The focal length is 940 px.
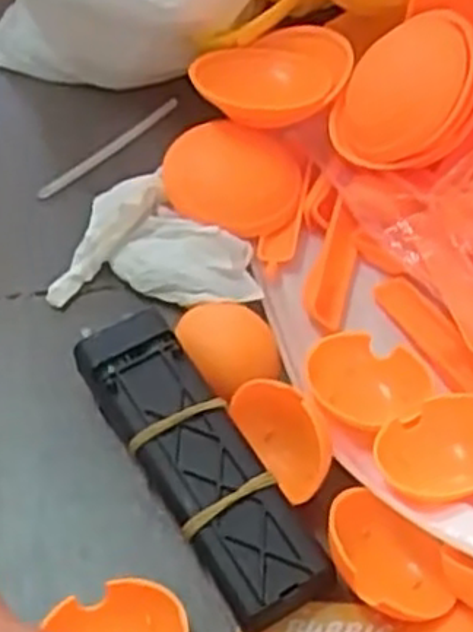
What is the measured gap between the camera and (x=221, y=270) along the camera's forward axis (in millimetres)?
343

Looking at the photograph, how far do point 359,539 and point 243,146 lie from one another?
161 millimetres

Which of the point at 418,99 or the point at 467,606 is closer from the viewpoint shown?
the point at 467,606

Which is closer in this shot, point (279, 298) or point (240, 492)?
point (240, 492)

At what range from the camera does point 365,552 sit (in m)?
0.284

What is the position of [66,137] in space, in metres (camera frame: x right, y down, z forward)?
(-0.072, -0.076, 0.409)

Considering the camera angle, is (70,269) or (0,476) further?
(70,269)

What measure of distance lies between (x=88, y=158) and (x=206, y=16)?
0.074 meters

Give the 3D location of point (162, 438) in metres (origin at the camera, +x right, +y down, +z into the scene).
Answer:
(-0.023, 0.038, 0.292)

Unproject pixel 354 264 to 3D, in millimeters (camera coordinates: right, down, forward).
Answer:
(44, -19, 352)

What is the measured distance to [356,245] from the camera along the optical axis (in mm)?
352

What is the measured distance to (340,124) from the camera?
35.2 cm

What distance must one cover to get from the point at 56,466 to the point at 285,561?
0.286 ft

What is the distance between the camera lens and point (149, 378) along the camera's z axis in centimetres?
30.6

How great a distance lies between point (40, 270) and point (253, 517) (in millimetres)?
138

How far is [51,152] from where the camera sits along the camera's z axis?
40.6 centimetres

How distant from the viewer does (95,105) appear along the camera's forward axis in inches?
16.56

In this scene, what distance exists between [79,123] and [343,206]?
0.128m

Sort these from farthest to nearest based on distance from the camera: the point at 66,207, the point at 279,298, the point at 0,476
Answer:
the point at 66,207 > the point at 279,298 > the point at 0,476

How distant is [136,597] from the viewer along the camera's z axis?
0.267 meters

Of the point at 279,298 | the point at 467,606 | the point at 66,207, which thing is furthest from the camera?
the point at 66,207

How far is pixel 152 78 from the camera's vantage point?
0.419 metres

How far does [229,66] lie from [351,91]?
0.193ft
